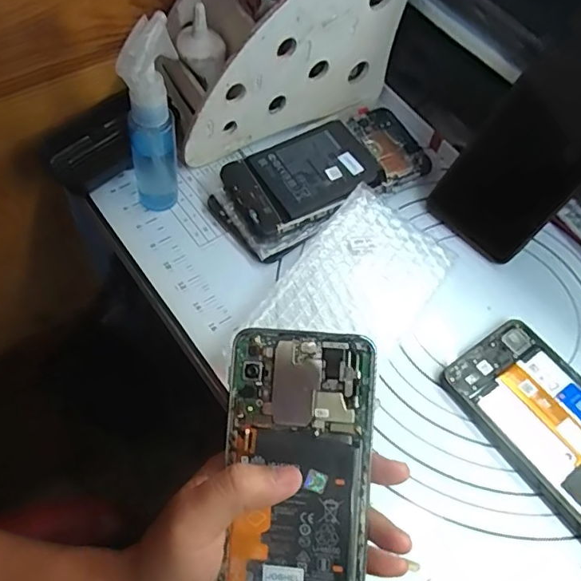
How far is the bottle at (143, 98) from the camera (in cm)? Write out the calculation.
Endpoints: (145, 16), (148, 210)
Actual span ≈ 12.7 cm
Span in pixels = √((148 − 145)² + (210 − 16)²) = 194 px
Focal length ≈ 530 px
Distance = focal length × actual span / span in pixels = 530 × 12.7 / 194 = 34.7 cm
